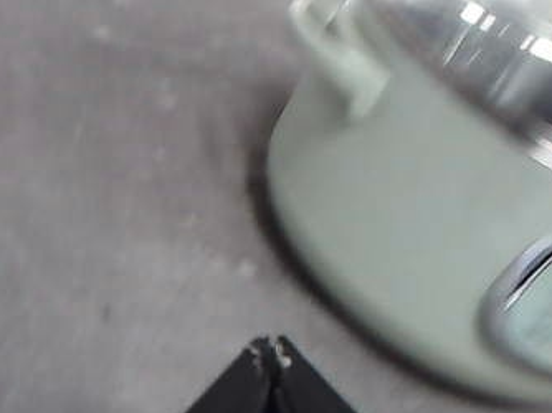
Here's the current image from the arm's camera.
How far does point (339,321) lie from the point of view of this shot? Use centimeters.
The depth is 39.4 centimeters.
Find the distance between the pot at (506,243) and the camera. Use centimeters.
I'd estimate 31.9 centimeters.
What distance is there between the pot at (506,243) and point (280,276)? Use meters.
I'd say 0.129 meters.
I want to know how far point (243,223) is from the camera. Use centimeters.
I'd estimate 42.7 centimeters.
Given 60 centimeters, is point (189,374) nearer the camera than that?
yes
